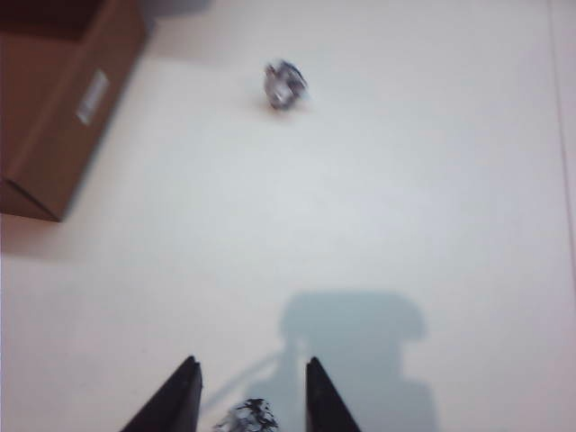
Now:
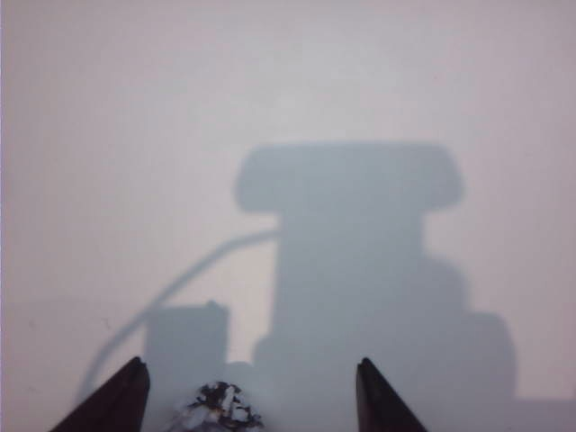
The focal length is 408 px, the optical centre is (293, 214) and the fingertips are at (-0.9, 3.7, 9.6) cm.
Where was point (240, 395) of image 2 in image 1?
[269, 406]
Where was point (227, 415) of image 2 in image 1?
[261, 415]
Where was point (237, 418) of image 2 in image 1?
[266, 417]
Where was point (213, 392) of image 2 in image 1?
[255, 401]
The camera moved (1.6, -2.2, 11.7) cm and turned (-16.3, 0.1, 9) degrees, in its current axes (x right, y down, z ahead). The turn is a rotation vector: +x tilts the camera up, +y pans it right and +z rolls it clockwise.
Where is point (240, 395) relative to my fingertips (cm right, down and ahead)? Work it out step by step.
In image 1: (269, 406)
Lens distortion: small
Without the rotation = (269, 406) rotated by (16.3, -0.1, -9) degrees = (289, 280)
Shift in y = 280 − 395 = -115 px
Pixels from centre = 280 − 214 = 66 px
Depth = (focal length × move down − pixels from centre × move ahead) ÷ shift = (408 × (-2.2) − 66 × 11.7) ÷ (-115) = (-897.6 − 772.2) ÷ (-115) = -1669.8 ÷ (-115) = 14.5 cm
Right of the camera = (x − centre x) × depth ÷ focal length = (240 − 293) × 14.5 ÷ 408 = -1.9 cm
Down from the camera = (y − centre y) × depth ÷ focal length = (395 − 214) × 14.5 ÷ 408 = 6.4 cm
From the fingertips = (right, down, depth) − fingertips = (-1.9, 6.4, 14.5) − (-0.9, 3.7, 9.6) = (-1.0, 2.7, 4.9) cm
Would the fingertips close on that exact spot? no
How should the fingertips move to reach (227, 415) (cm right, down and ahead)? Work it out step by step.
In image 1: (261, 415)
Lens distortion: small
Without the rotation = (261, 415) rotated by (16.3, -0.1, -9) degrees = (284, 288)
Shift in y = 288 − 415 = -127 px
Pixels from centre = 288 − 214 = 74 px
Depth = (focal length × move down − pixels from centre × move ahead) ÷ shift = (408 × (-2.2) − 74 × 11.7) ÷ (-127) = (-897.6 − 865.8) ÷ (-127) = -1763.4 ÷ (-127) = 13.9 cm
Right of the camera = (x − centre x) × depth ÷ focal length = (227 − 293) × 13.9 ÷ 408 = -2.2 cm
Down from the camera = (y − centre y) × depth ÷ focal length = (415 − 214) × 13.9 ÷ 408 = 6.8 cm
From the fingertips = (right, down, depth) − fingertips = (-2.2, 6.8, 13.9) − (-0.9, 3.7, 9.6) = (-1.3, 3.1, 4.3) cm
Would the fingertips close on that exact spot? no
